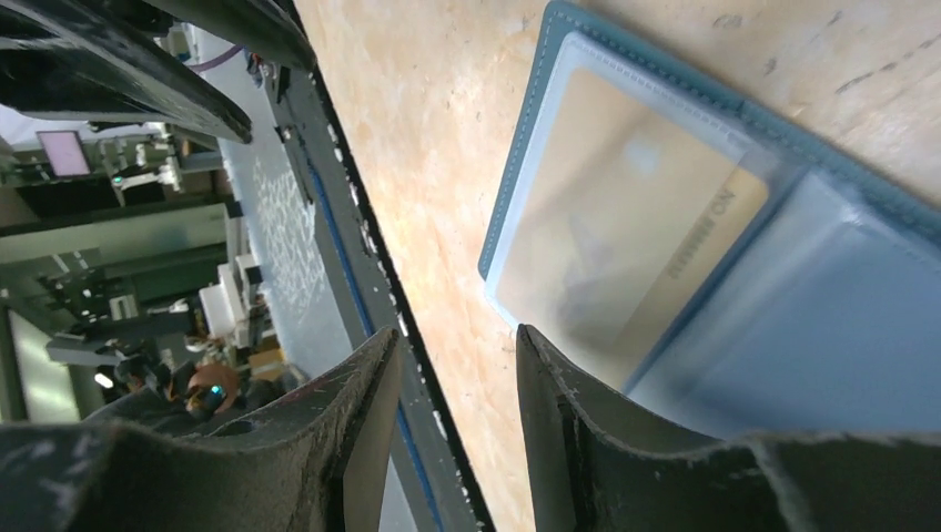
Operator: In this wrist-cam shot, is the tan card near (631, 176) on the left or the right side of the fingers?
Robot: right
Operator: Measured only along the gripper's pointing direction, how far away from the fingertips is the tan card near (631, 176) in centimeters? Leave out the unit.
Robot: 0.9
